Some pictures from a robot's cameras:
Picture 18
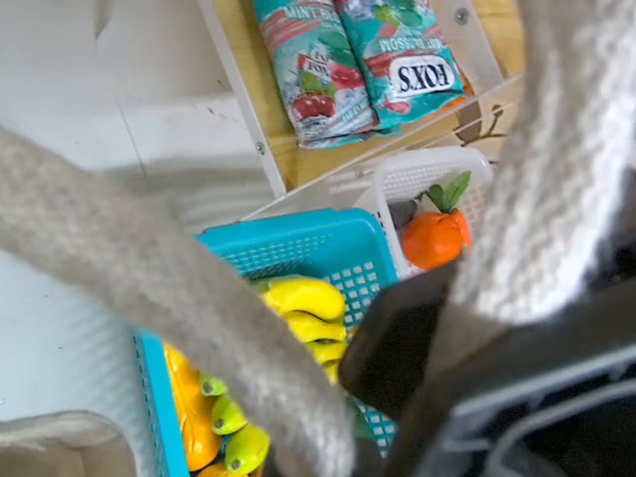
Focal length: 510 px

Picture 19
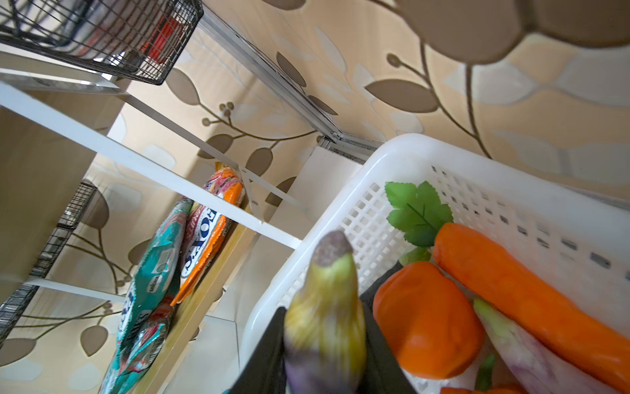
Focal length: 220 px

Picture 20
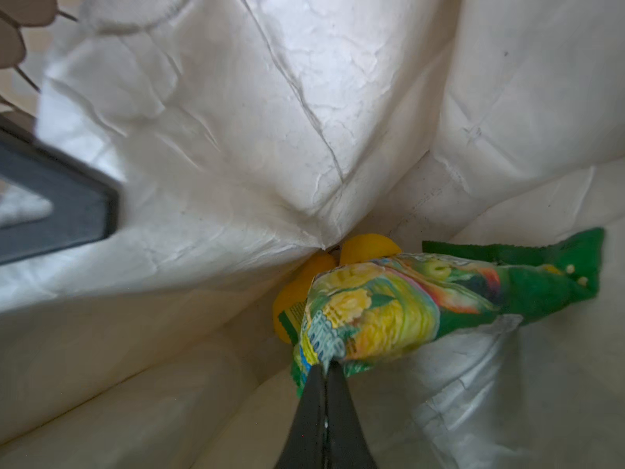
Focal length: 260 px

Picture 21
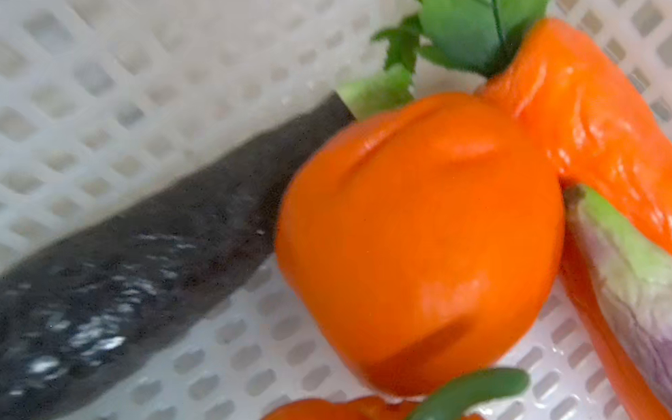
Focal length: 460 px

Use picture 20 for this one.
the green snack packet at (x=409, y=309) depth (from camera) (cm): 10
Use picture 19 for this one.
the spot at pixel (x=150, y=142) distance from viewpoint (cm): 46
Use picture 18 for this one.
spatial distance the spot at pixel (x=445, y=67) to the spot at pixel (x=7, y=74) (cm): 38
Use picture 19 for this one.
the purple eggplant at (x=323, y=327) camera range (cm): 7
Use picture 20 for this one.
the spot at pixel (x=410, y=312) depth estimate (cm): 10
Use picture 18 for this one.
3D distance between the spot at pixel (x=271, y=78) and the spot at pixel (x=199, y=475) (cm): 30
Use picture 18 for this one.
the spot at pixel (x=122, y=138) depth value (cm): 47
